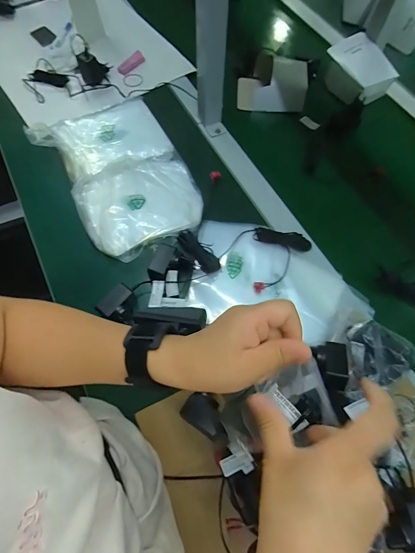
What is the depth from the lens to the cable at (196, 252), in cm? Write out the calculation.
Opposite edges: (179, 233), (217, 271)
Real size across the line of sight ~ 9.3 cm
Apparent size = sqrt((217 - 179)**2 + (271 - 233)**2) = 54 px
Focal length ~ 310 px
Depth = focal length * real size / apparent size = 310 * 9.3 / 54 = 53.4 cm
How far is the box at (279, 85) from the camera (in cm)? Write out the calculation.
Opposite edges: (237, 83), (308, 83)
Real size across the line of sight ~ 16.5 cm
Apparent size = 308 - 237 = 71 px
Depth = focal length * real size / apparent size = 310 * 16.5 / 71 = 72.0 cm
